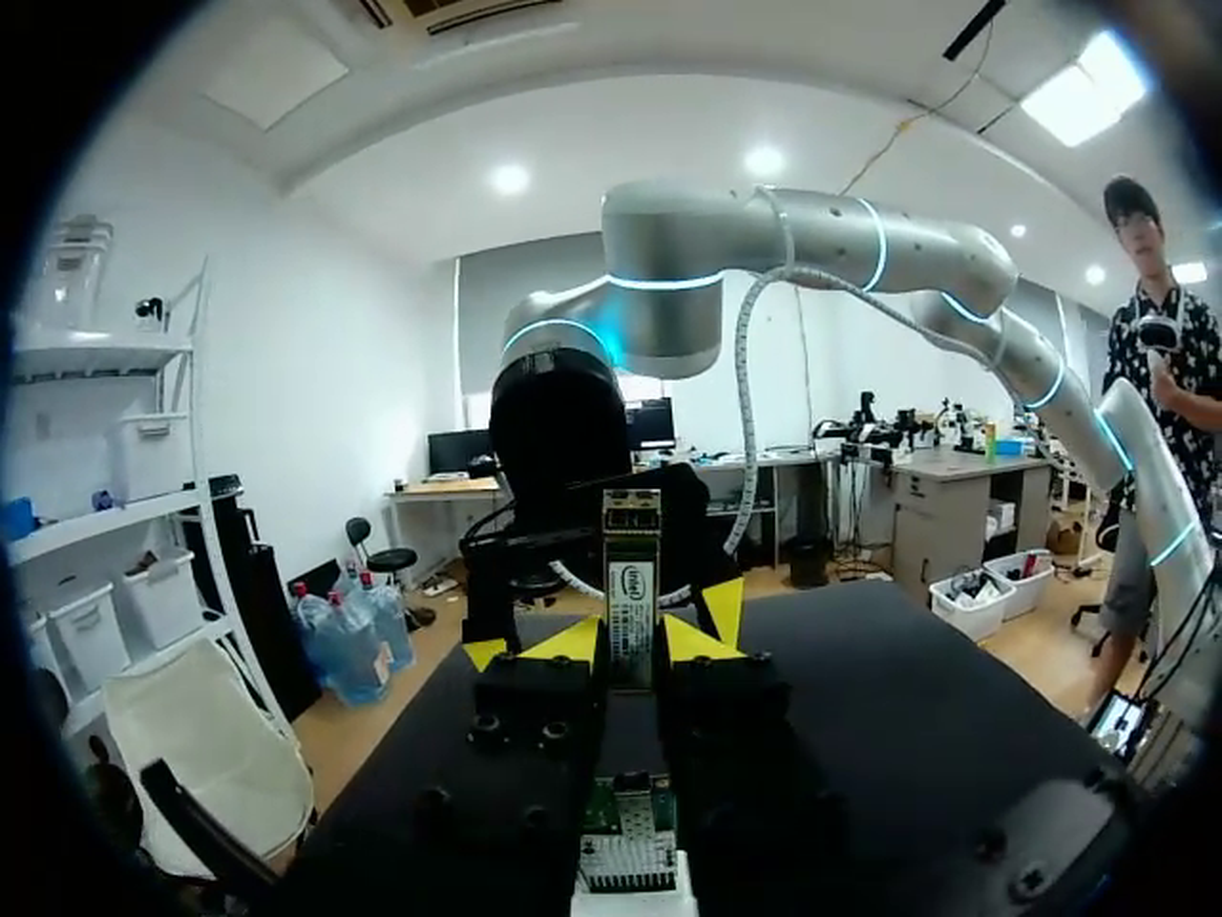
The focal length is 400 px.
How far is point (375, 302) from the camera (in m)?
2.233
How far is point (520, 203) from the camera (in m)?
2.188
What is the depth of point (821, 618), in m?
0.497
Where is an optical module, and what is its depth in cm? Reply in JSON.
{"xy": [631, 545], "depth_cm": 11.7}
